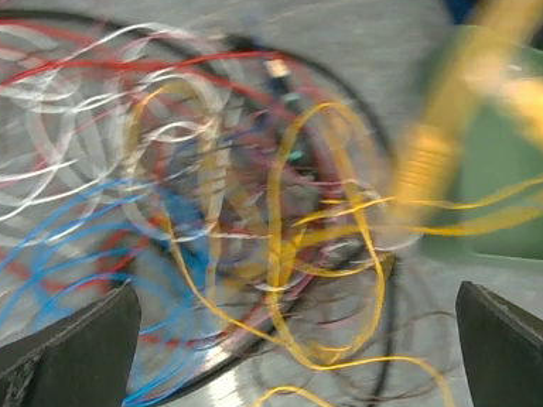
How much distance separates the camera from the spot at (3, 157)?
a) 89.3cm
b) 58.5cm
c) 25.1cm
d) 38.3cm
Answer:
d)
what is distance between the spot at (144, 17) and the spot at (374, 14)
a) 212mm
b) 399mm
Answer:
a)
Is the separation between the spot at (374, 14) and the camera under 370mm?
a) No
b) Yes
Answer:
a)
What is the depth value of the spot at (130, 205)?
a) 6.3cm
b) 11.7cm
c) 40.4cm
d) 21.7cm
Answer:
c)
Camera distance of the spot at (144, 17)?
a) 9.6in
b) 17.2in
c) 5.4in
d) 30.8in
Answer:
b)
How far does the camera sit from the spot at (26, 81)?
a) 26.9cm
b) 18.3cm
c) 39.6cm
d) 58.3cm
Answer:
c)
